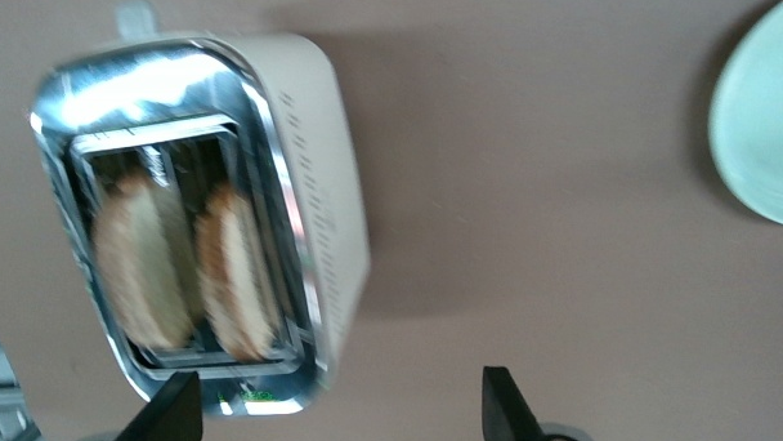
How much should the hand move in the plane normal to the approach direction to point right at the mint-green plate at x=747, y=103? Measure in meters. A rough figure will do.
0.30 right; 0.11 up
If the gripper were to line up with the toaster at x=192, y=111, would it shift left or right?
left
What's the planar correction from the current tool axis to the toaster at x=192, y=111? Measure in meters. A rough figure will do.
0.09 left; 0.10 up
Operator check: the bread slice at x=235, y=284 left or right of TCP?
left
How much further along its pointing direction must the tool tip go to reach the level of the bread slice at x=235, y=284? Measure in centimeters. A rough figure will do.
12
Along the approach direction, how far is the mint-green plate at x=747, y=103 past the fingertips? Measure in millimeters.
234
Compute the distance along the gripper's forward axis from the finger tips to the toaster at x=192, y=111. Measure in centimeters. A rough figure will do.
11
